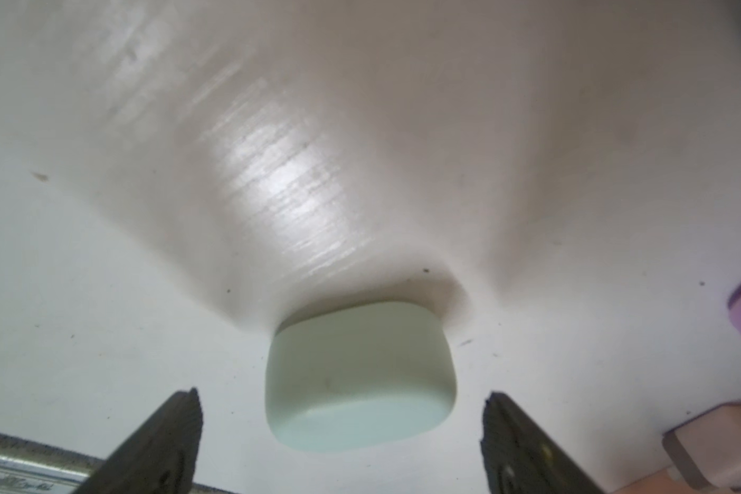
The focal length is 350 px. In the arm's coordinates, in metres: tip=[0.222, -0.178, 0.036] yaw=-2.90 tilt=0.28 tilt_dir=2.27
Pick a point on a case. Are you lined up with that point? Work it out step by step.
Case: pixel (360, 377)
Going straight down, the gripper lands at: (341, 410)
Error right in the picture ≈ 0.006 m
Error up in the picture ≈ 0.007 m
Picture right, in the arm's axes = (cos(yaw), sin(yaw)) = (cos(-2.90), sin(-2.90)) = (-0.971, -0.239)
Picture up, in the arm's axes = (-sin(yaw), cos(yaw)) = (0.239, -0.971)
Move = error right · picture right + error up · picture up = 0.006 · (-0.971, -0.239) + 0.007 · (0.239, -0.971) = (-0.004, -0.008) m
Target = tip + move = (0.222, -0.178) + (-0.004, -0.008) = (0.218, -0.186) m
Distance to move = √((-0.004)² + (-0.008)²) = 0.009 m
Lined up (within 0.02 m)? 0.009 < 0.02, so yes
